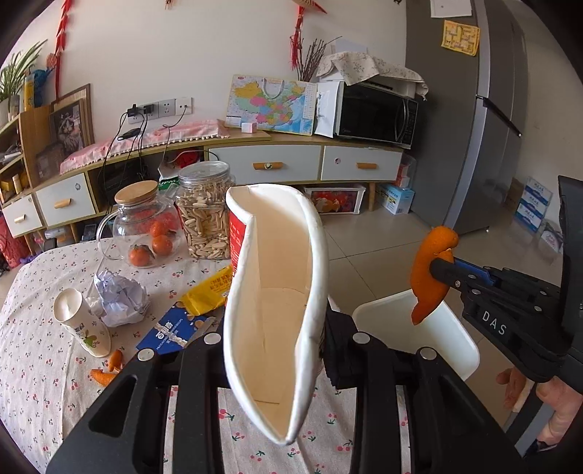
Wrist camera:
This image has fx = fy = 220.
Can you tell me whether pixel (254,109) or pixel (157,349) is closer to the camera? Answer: pixel (157,349)
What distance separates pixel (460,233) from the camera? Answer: about 1.022 m
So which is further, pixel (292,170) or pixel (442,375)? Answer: pixel (292,170)
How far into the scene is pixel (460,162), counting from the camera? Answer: about 0.820 m
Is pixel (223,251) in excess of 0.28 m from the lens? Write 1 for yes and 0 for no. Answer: 1
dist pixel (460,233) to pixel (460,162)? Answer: about 0.426 m
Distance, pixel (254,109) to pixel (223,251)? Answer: about 0.832 m
